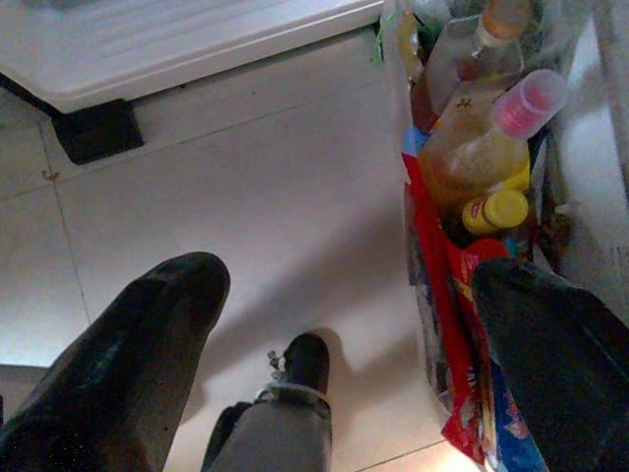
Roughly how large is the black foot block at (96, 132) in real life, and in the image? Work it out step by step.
Physical span ≈ 11.9 cm
Edge pixels: (60, 143), (135, 121)
Span in the image = √((135 - 60)² + (143 - 121)²) = 78 px
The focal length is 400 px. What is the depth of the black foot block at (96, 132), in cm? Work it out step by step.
Depth = focal length × physical span / span in the image = 400 × 11.9 / 78 = 61.0 cm
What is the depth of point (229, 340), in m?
0.60
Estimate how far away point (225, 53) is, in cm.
60.5
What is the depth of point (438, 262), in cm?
31.8
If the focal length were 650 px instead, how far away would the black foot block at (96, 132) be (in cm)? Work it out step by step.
Depth = focal length × physical span / span in the image = 650 × 11.9 / 78 = 99.2 cm
